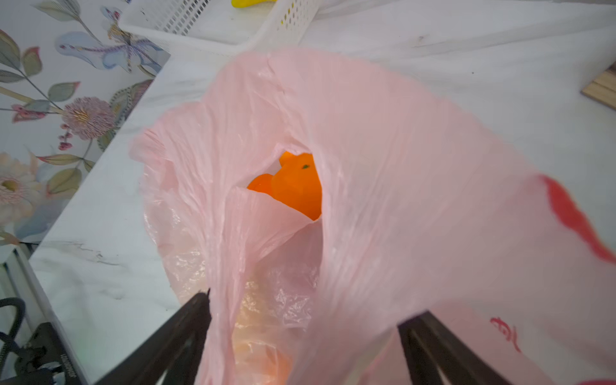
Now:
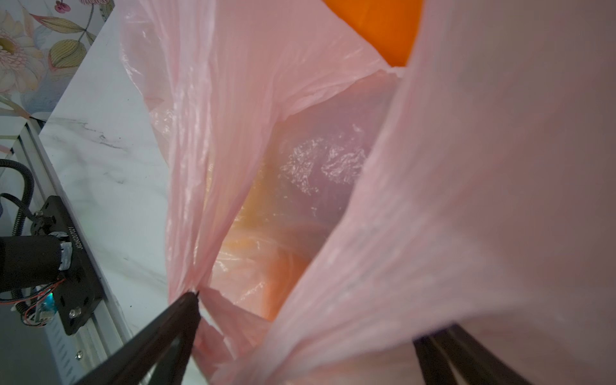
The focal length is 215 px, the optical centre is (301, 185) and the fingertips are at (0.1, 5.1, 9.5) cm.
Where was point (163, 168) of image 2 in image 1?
[162, 281]
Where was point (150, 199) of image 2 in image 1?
[149, 311]
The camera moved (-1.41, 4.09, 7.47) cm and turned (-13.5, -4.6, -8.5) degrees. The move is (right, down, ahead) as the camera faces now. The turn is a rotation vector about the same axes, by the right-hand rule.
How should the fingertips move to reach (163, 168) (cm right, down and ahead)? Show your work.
Match in image 1: (162, 281)
Lens distortion: small, but non-square pixels can throw off triangulation
Depth by eye ≈ 27.5 cm
Right of the camera ≈ -17.6 cm
Down from the camera ≈ -2.0 cm
Offset = (right, down, depth) - fingertips = (-17.6, -2.0, 27.5) - (0.1, 5.1, 9.5) = (-17.7, -7.1, 18.0) cm
If I closed now, would that point be between the fingertips? no
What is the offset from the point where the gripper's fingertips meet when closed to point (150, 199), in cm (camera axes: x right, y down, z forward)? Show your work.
Match in image 1: (149, 311)
Lens distortion: small, but non-square pixels can throw off triangulation
Depth by eye ≈ 27.5 cm
Right of the camera = (x - centre x) · depth / focal length = (150 - 301) · 27.5 / 215 = -19.3 cm
Down from the camera = (y - centre y) · depth / focal length = (199 - 185) · 27.5 / 215 = 1.8 cm
Offset = (right, down, depth) - fingertips = (-19.3, 1.8, 27.5) - (0.1, 5.1, 9.5) = (-19.4, -3.3, 18.0) cm
If I closed now, would that point be between the fingertips? no
